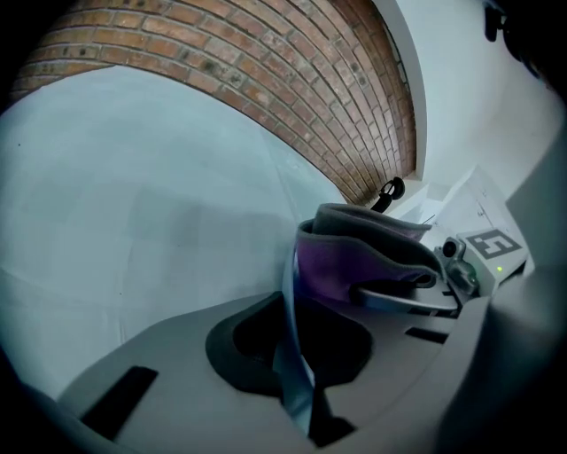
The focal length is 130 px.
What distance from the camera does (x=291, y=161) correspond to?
1.308 feet

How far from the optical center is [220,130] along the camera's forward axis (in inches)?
8.28

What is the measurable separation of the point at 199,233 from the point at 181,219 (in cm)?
1.9

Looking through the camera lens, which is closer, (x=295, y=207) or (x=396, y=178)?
(x=295, y=207)

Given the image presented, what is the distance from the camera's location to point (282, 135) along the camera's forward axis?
499 mm

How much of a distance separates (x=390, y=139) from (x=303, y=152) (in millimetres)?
593

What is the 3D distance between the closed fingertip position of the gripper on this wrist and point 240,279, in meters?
0.045

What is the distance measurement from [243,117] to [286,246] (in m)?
0.437

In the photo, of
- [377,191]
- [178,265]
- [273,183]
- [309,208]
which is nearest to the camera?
[178,265]

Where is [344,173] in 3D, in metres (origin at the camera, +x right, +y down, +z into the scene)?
(0.385, -0.334, 0.781)

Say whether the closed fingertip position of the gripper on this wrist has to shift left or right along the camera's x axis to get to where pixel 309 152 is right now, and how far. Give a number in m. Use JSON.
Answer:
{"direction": "right", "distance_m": 0.119}

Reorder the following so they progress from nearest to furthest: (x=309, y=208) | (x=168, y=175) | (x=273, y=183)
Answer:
(x=168, y=175), (x=273, y=183), (x=309, y=208)

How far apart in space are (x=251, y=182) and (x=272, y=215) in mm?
61

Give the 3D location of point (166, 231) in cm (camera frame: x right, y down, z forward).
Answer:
(-8.6, 0.5, 8.0)

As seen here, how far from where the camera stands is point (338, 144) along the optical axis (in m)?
0.595

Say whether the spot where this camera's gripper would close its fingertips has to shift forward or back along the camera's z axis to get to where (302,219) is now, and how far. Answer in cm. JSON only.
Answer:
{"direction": "forward", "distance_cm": 12.3}

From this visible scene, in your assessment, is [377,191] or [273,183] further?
[377,191]

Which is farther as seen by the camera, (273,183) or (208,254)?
(273,183)

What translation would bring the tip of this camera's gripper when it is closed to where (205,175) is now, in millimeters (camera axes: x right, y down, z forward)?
(-97, -111, 25)

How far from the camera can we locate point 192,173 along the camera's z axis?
0.122 meters

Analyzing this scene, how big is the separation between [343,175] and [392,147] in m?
0.414

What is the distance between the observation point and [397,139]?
616mm

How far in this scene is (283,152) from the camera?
40.5cm

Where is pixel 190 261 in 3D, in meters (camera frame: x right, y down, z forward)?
(-0.067, 0.026, 0.083)

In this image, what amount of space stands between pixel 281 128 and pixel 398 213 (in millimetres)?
1393

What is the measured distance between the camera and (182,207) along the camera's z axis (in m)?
0.097

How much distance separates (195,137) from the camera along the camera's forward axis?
15.3 centimetres
